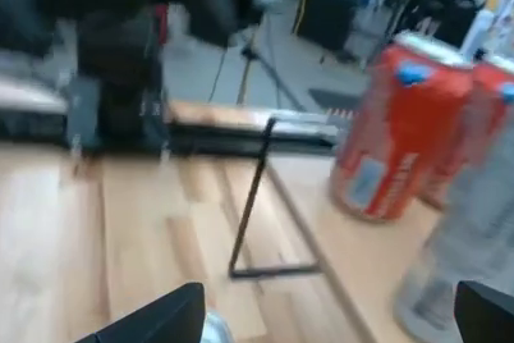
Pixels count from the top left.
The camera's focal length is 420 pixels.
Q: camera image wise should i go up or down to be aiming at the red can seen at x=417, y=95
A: up
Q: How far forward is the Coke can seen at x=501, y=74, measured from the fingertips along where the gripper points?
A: 237mm
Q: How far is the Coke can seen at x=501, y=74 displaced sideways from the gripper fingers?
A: 146mm to the right
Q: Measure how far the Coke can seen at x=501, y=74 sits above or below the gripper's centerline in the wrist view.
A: 52mm up
